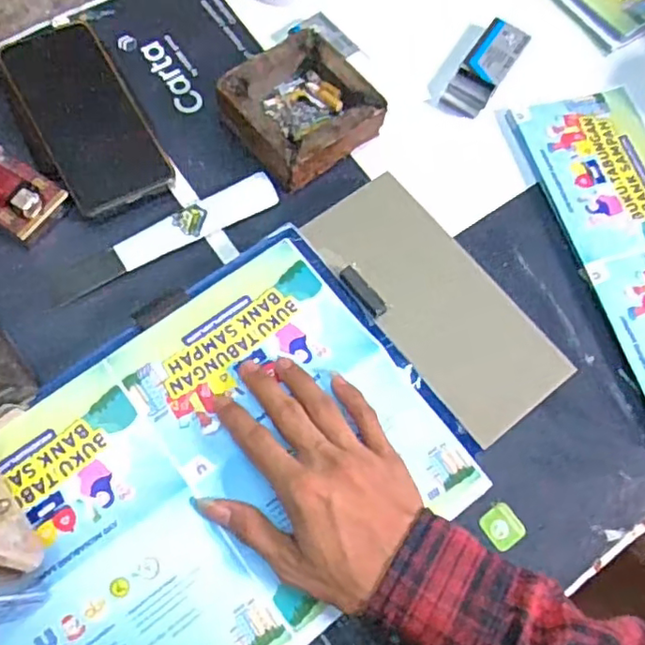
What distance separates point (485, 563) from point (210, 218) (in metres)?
0.310

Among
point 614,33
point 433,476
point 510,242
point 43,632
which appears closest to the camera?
point 43,632

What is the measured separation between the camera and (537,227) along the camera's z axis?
19.60 inches

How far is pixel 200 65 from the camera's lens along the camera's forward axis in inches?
21.04

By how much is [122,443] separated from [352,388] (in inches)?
5.88

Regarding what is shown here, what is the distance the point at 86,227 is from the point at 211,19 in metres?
0.232

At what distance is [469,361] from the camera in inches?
17.62

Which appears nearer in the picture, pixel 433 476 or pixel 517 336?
pixel 433 476

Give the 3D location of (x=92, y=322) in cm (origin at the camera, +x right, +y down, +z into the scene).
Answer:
(-16.4, 0.0, 43.7)

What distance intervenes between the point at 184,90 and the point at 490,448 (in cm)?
38.2

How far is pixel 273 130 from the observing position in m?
0.464

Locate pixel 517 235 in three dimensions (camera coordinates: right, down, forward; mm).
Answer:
(156, -70, 496)

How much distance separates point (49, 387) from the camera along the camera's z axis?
0.396m

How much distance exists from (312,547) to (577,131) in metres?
0.406

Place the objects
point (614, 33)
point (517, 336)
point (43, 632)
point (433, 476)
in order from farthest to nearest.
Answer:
point (614, 33) > point (517, 336) > point (433, 476) > point (43, 632)

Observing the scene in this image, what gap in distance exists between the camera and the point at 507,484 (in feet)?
1.395

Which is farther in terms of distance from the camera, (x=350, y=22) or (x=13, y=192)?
(x=350, y=22)

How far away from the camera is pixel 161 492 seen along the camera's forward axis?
36.8cm

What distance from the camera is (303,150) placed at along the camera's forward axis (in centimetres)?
46.2

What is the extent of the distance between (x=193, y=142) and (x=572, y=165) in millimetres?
312

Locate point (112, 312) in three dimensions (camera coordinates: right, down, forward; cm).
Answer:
(-15.1, -0.7, 44.0)

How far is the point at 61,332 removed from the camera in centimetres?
43.3

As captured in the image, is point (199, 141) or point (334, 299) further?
point (199, 141)
